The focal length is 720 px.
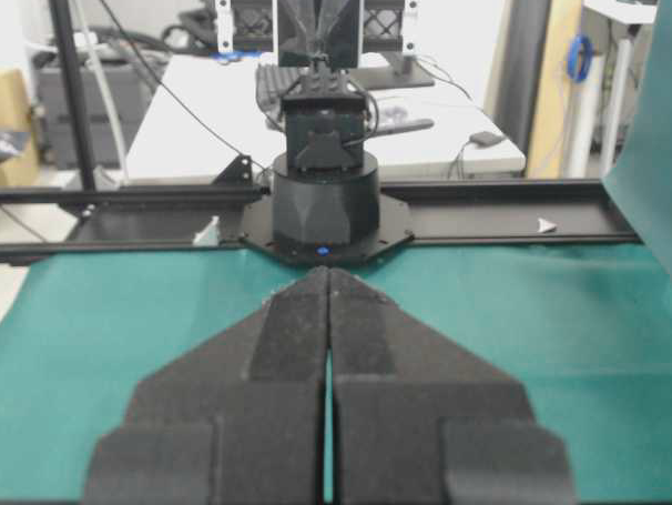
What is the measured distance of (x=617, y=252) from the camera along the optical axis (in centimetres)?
80.3

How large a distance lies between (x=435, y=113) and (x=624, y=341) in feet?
2.307

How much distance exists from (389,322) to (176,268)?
67.2cm

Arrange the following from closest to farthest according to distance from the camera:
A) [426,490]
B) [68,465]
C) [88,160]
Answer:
1. [426,490]
2. [68,465]
3. [88,160]

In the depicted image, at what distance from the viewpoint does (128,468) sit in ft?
0.256

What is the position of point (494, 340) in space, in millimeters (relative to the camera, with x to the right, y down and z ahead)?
(144, 80, 658)

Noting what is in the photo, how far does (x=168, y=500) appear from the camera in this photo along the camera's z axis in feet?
0.255

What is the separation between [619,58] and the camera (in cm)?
233.0

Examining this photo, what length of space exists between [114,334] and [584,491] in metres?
0.417

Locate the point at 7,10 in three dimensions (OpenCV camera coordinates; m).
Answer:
(-1.507, -1.109, 3.305)

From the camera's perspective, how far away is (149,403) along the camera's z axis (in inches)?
3.44

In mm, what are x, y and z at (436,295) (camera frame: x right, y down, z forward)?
(101, 43, 724)

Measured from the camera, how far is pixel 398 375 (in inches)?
3.86

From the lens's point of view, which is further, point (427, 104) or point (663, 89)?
point (427, 104)

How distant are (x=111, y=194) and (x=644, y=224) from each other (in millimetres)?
633

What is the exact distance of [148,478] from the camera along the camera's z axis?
78 millimetres

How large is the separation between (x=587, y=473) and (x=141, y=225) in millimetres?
586

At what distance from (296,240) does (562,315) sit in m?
0.280

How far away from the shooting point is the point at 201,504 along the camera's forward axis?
7.8 cm

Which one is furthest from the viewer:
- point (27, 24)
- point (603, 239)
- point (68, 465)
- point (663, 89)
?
point (27, 24)

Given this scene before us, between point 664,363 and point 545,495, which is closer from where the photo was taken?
point 545,495

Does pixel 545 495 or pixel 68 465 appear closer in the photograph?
pixel 545 495

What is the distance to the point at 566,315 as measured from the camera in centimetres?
69.3
